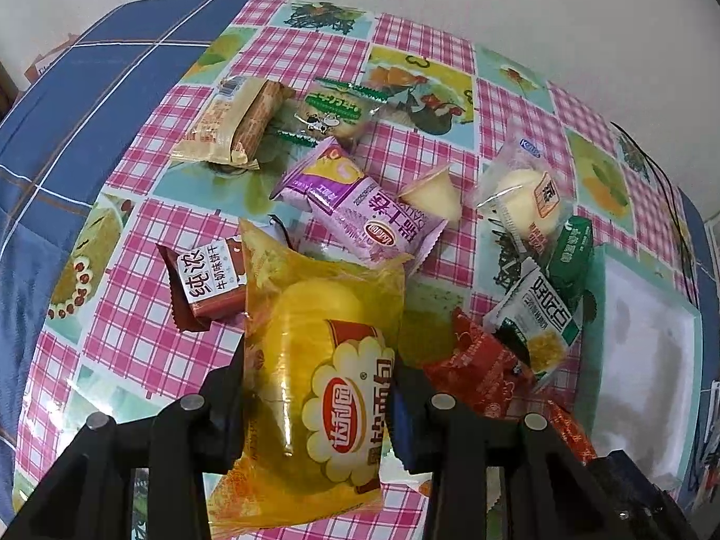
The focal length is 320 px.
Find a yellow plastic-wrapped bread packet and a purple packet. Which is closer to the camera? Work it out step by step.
Yellow plastic-wrapped bread packet: at (322, 324), depth ~ 8.2 cm
Purple packet: at (325, 184), depth ~ 18.3 cm
Compare the depths: 8.2 < 18.3
Answer: yellow plastic-wrapped bread packet
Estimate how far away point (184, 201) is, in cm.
21.5
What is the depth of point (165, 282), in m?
0.194
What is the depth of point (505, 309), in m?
0.177
